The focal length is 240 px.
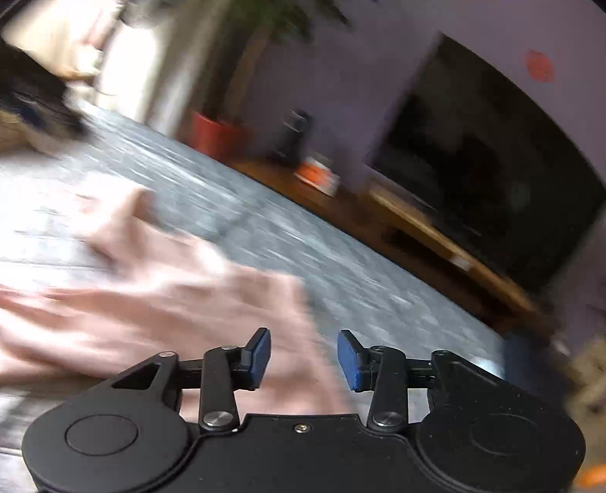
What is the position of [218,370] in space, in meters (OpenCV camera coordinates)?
(-0.030, 0.043, 0.075)

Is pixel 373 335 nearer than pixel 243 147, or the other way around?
pixel 373 335

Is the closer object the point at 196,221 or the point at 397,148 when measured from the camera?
the point at 196,221

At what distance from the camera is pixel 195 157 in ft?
1.424

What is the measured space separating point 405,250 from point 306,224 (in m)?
0.514

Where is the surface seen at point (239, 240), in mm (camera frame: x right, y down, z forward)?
(-82, -9, 314)

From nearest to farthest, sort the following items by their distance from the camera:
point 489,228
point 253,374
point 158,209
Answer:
1. point 253,374
2. point 158,209
3. point 489,228

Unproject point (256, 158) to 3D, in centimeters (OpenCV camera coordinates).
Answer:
(-19.7, -37.5, 99.5)

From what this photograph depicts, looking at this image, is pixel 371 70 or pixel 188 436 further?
pixel 371 70

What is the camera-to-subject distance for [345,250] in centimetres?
41.7

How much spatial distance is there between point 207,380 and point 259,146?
3.721ft

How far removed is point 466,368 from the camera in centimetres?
7.1

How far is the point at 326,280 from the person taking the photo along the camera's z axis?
0.332 m

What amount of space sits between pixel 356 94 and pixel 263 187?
717 millimetres

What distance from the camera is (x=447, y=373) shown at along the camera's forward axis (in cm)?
7.0

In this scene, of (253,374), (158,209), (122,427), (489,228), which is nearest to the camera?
(122,427)

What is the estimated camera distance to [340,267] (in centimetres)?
37.3

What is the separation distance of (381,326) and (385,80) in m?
0.938

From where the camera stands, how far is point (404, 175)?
2.749 feet

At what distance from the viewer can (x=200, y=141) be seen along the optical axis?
3.053 ft

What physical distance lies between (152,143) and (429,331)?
620 millimetres

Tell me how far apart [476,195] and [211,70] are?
1.150 meters

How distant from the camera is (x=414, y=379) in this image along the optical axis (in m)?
0.079
